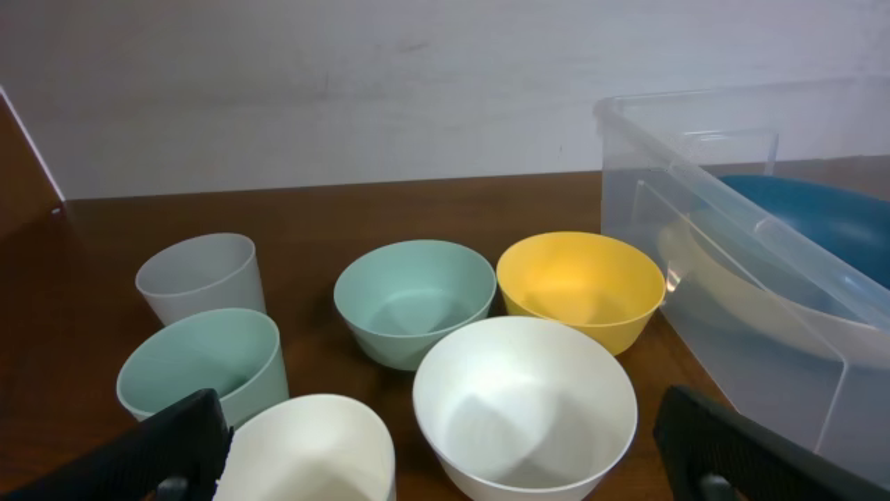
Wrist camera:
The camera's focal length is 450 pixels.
left or right of the jaws: the white cup at pixel [199, 266] I'm going with left.
left or right of the jaws: the small teal bowl at pixel [415, 290] I'm going with left.
left or right of the jaws: the white bowl at pixel [526, 401] I'm going with right.
left or right of the jaws: the yellow bowl at pixel [579, 280] I'm going with right.
